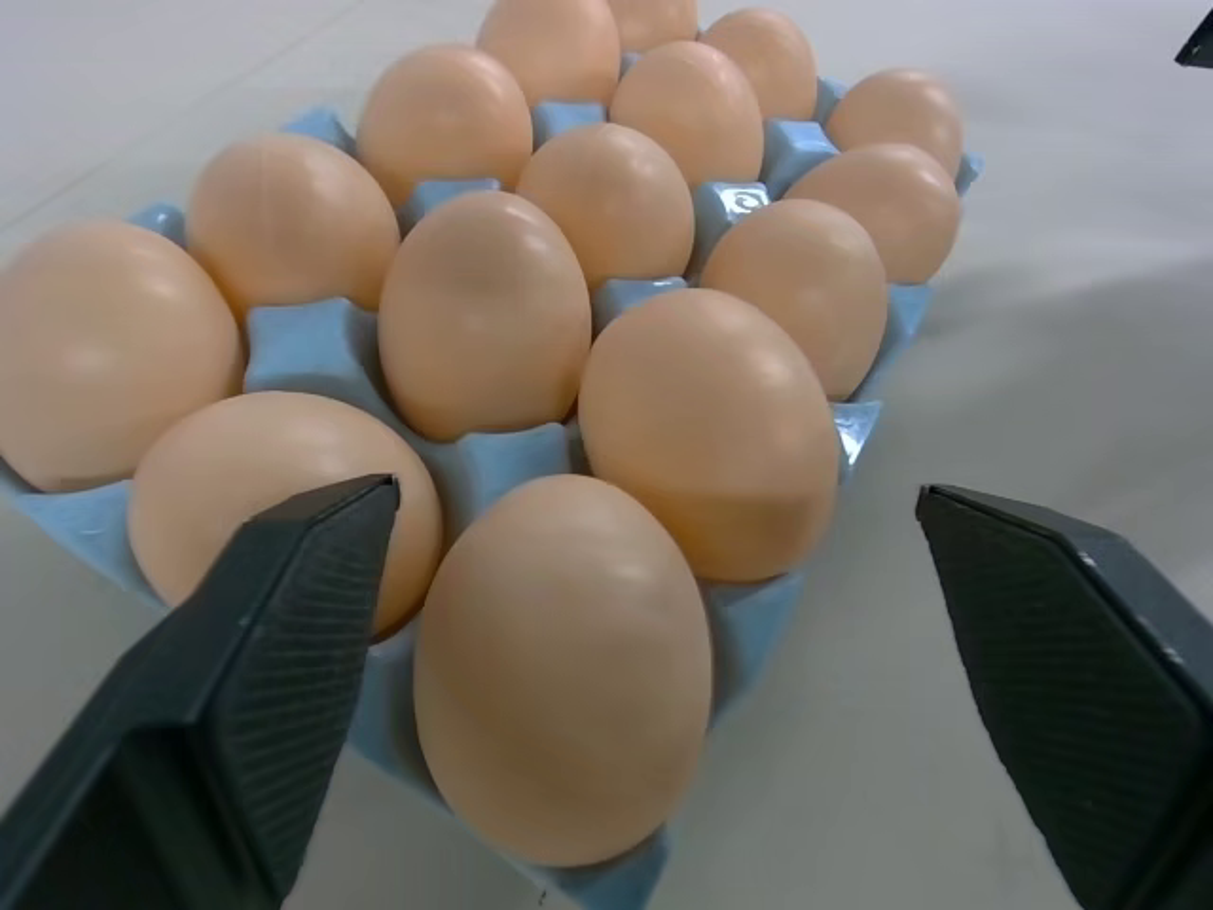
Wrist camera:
Prompt: Determine the physical width of the corner egg at (560, 664).
A. 5.7 inches
B. 3.0 inches
C. 1.5 inches
Response: C.

Prompt: Find the distance between the corner egg at (560, 664) and the camera.
A. 3.4 inches
B. 11.4 inches
C. 6.3 inches
Response: A.

